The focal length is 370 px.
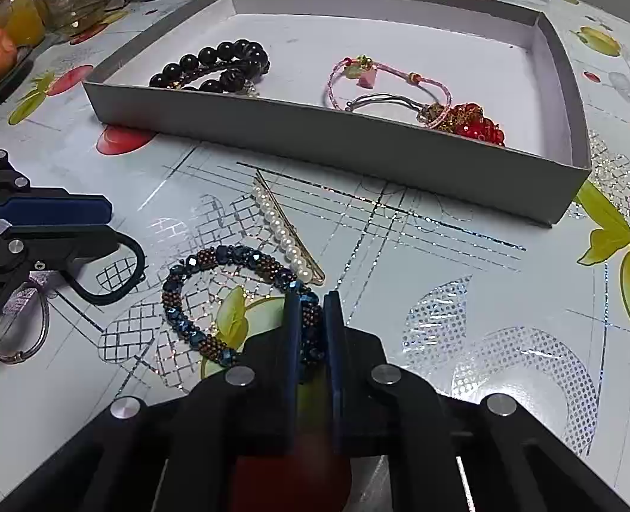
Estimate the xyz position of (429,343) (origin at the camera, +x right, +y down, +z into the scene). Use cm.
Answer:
(4.0, 3.2, 12.4)

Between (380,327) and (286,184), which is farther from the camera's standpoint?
(286,184)

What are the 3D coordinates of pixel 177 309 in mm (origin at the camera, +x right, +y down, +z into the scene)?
(-54, 22, 137)

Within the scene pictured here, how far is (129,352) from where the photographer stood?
0.422ft

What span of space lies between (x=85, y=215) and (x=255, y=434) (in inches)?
5.59

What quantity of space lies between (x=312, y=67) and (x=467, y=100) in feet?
0.35

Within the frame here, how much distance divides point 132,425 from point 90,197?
13.0 centimetres

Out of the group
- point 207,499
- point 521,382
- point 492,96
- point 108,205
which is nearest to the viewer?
point 207,499

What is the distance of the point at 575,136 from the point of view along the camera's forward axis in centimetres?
13.4

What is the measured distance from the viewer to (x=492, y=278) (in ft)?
0.44

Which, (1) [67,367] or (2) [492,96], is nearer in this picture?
(1) [67,367]

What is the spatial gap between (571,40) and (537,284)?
307 mm

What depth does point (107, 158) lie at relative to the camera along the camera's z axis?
0.20 meters

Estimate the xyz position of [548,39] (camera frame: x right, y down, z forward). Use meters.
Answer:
(0.168, -0.147, 0.187)

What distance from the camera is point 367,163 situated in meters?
0.16

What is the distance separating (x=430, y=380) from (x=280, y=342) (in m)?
0.06

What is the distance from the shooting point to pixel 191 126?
0.18 metres

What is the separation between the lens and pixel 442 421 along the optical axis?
6.8 cm

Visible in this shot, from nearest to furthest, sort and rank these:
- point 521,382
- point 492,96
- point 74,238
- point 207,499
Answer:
1. point 207,499
2. point 521,382
3. point 74,238
4. point 492,96

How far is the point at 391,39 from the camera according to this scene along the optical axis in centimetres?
24.3

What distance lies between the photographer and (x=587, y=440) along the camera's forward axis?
94mm

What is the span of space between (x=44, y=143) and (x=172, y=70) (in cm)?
11.9
